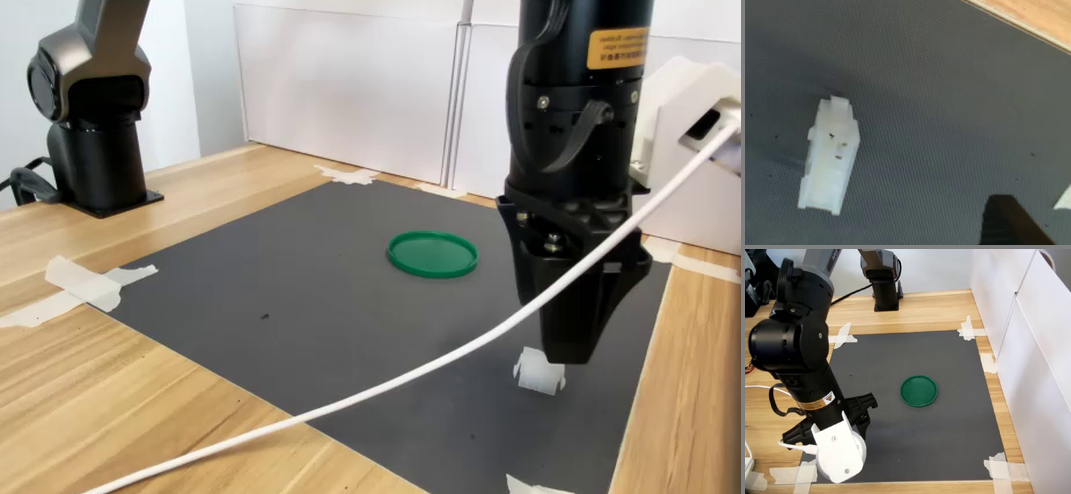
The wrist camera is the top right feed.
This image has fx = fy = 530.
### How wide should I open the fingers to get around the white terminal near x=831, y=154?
13 millimeters.

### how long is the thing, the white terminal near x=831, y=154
32 millimeters.

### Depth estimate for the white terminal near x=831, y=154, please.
140 millimeters.

